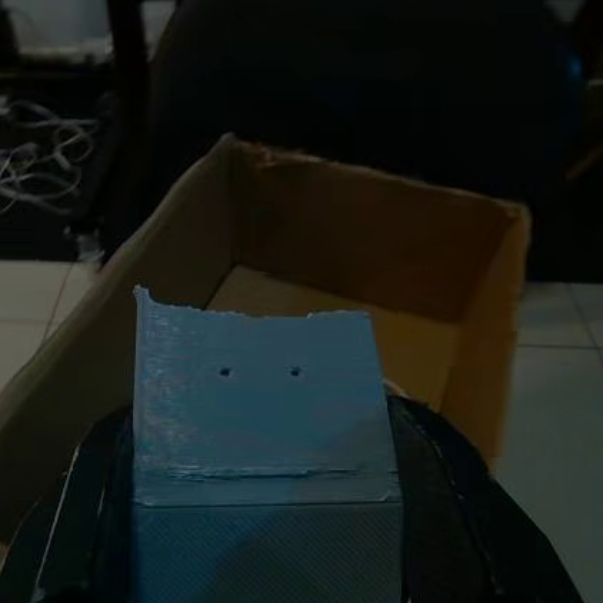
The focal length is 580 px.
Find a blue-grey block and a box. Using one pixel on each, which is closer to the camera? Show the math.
Blue-grey block: pixel (267, 515), depth: about 8.3 cm
Box: pixel (262, 232), depth: about 69.0 cm
Depths: 8.3 < 69.0
Closer: blue-grey block
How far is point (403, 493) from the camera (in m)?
0.087
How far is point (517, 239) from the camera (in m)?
0.529
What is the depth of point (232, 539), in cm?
8.3
